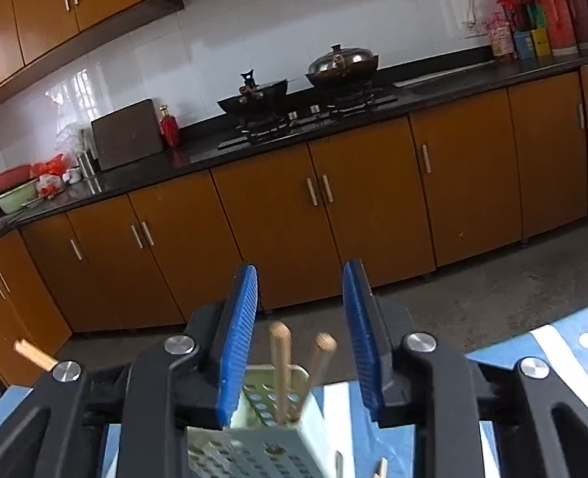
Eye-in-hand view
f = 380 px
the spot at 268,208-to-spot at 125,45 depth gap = 0.9 ft
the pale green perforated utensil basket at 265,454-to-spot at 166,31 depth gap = 4.7 ft
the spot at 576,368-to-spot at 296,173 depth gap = 3.5 ft
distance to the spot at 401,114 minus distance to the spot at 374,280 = -1.0 ft
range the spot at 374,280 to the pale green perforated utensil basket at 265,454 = 4.5 ft
